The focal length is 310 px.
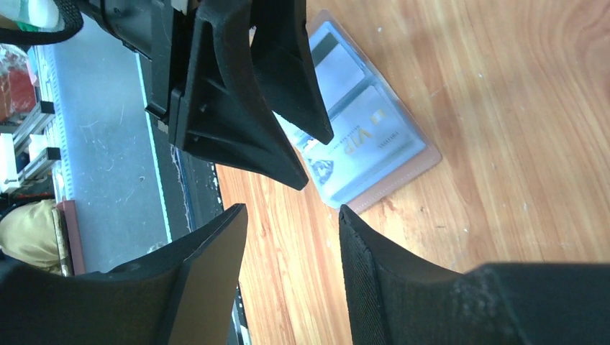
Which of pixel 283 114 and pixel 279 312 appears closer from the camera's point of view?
pixel 283 114

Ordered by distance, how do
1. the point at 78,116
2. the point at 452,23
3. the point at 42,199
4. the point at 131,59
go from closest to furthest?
the point at 452,23
the point at 131,59
the point at 78,116
the point at 42,199

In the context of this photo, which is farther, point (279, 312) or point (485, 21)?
point (279, 312)

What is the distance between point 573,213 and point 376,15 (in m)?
0.20

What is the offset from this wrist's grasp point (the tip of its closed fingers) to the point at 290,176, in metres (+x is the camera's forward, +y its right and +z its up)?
(0.043, -0.001, 0.016)

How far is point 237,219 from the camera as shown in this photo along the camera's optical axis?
4.91 inches

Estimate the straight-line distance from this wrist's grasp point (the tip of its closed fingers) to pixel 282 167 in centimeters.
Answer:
4.5

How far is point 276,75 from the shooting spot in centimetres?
19.7

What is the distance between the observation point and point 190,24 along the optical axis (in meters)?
0.13

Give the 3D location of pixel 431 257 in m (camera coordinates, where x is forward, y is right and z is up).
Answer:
(0.239, 0.100, -0.068)

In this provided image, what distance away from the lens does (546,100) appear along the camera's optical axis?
19.5 centimetres

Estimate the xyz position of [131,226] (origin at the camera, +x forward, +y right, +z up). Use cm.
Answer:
(51.0, -28.3, -9.3)

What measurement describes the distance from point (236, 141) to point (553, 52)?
0.20 metres

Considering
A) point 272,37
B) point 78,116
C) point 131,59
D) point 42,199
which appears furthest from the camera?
point 42,199

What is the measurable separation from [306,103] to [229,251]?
121mm

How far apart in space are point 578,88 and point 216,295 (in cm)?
23.2

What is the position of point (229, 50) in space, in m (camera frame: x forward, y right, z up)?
(0.119, -0.028, 0.046)

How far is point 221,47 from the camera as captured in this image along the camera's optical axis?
11.6 cm

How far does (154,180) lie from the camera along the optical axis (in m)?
0.46

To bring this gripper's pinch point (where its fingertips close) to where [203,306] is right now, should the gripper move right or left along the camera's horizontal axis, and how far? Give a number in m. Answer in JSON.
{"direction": "left", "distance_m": 0.021}

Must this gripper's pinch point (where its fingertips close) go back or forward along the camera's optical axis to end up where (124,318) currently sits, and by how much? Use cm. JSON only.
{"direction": "back", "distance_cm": 9.6}

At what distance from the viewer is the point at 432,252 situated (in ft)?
0.78

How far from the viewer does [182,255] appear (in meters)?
0.09

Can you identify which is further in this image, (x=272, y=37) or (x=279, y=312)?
(x=279, y=312)

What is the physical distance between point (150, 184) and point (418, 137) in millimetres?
401

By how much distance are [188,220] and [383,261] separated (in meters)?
0.38

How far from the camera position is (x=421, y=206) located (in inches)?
9.51
